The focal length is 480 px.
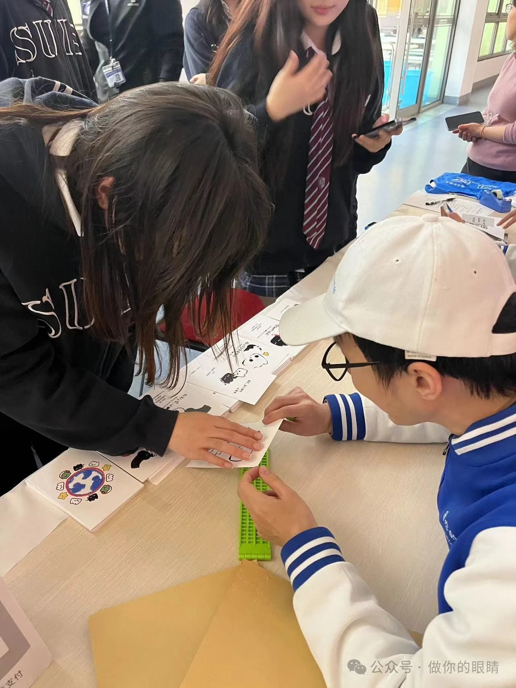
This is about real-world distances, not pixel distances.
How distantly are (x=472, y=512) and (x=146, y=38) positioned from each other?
222 cm

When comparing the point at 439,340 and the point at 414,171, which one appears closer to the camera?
the point at 439,340

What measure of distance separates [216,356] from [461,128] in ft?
5.75

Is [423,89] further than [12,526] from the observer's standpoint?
Yes

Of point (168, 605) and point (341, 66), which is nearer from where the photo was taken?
point (168, 605)

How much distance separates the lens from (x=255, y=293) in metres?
1.59

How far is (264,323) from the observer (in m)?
1.19

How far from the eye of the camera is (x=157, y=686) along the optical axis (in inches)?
21.5

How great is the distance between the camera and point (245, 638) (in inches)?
23.1

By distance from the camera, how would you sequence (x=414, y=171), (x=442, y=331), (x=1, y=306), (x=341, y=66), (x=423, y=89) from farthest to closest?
(x=423, y=89), (x=414, y=171), (x=341, y=66), (x=1, y=306), (x=442, y=331)

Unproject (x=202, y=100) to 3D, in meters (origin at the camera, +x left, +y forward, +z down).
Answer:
(0.07, 0.64, -0.32)

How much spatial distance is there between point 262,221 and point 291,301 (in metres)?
0.58

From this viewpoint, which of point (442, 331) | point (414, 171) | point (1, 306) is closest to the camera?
point (442, 331)

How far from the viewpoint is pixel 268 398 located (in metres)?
0.96

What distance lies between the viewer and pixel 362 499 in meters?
0.76

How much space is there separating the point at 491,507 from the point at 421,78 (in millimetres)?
6363

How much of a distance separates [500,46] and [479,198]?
7287 millimetres

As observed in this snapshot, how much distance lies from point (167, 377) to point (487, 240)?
596 mm

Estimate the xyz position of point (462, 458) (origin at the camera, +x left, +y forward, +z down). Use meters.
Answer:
(-0.26, 0.62, 0.15)

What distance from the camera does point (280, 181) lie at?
1347 mm

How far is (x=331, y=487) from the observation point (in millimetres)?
780

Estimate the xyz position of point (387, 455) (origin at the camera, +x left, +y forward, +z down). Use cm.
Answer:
(-23, 84, 19)

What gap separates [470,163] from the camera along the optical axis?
2.30 metres
